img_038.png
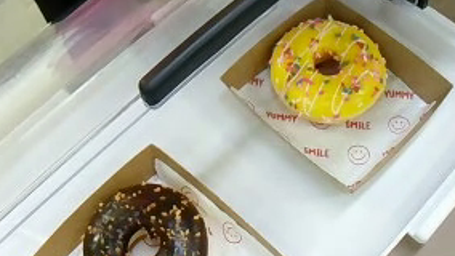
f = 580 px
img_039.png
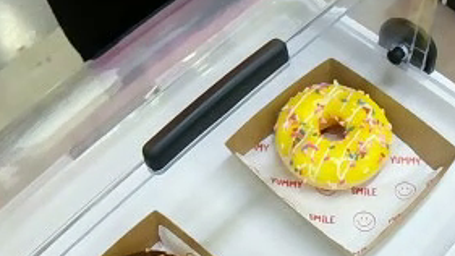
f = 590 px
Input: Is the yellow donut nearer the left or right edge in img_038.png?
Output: Right.
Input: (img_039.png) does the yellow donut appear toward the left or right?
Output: Right.
